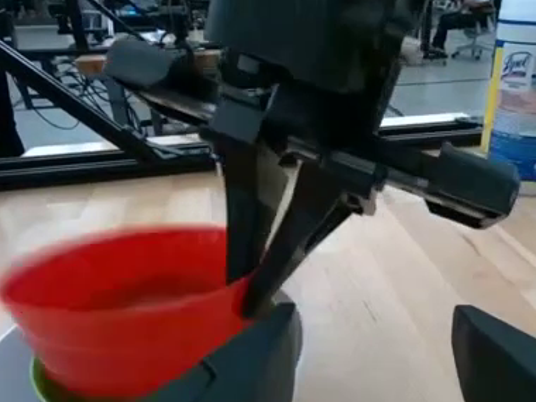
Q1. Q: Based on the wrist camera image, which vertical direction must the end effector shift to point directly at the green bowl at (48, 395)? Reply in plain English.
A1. In the picture, down.

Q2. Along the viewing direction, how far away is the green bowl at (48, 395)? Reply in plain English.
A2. That's 193 mm.

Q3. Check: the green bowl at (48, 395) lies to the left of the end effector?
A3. Yes

